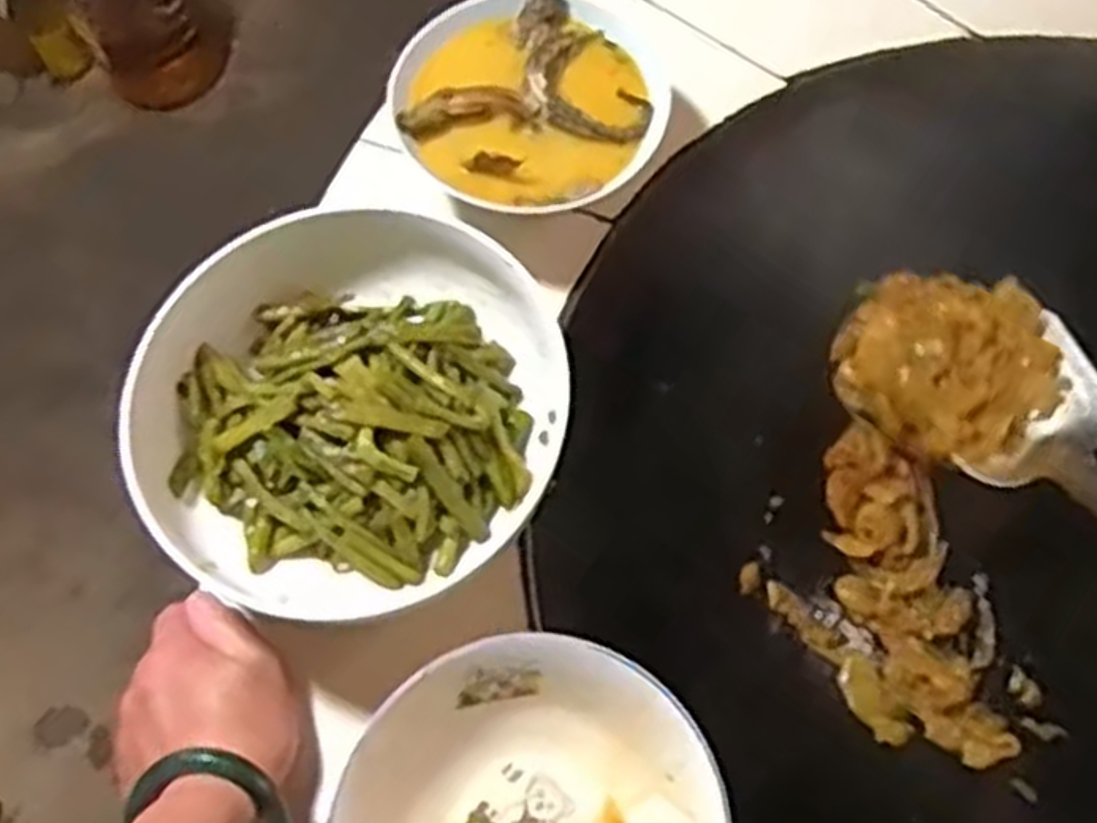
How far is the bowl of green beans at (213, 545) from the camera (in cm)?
55.1
